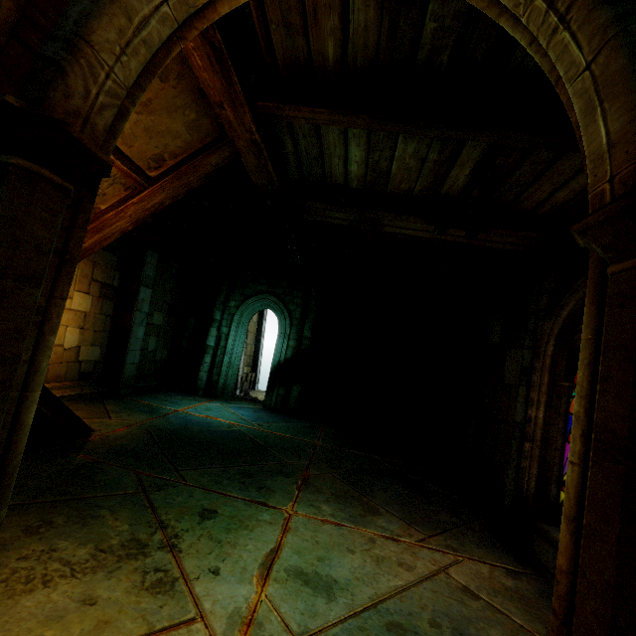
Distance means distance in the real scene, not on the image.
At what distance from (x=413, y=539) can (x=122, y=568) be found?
3.94 meters

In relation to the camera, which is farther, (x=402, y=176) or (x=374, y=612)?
(x=402, y=176)

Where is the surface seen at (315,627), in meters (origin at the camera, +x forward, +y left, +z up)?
(2.98, 0.02, -2.90)

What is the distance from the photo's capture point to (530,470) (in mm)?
5387

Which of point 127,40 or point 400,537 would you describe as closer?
point 127,40

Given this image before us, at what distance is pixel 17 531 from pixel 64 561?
79cm

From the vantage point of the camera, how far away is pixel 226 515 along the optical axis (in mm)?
4531

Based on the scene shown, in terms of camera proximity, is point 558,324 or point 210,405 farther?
point 210,405

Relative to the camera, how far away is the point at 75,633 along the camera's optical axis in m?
2.50

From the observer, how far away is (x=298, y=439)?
898cm

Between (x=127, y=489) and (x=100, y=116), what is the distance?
16.9 feet

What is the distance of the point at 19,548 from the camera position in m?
3.22

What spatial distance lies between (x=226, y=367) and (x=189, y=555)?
9.12 metres

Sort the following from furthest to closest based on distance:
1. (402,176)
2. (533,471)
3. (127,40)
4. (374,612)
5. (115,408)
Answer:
(115,408)
(533,471)
(402,176)
(374,612)
(127,40)

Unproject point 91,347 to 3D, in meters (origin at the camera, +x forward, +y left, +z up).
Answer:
(9.25, 6.58, -0.85)

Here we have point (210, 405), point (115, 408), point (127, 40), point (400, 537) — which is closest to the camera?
point (127, 40)

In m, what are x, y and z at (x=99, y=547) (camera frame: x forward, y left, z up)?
(3.45, 2.37, -2.49)

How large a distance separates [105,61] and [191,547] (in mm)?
4506

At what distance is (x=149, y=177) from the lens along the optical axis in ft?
11.4

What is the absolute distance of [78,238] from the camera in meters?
1.46

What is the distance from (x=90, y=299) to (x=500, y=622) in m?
10.9

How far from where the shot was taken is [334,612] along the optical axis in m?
3.20

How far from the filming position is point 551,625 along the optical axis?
1115 millimetres
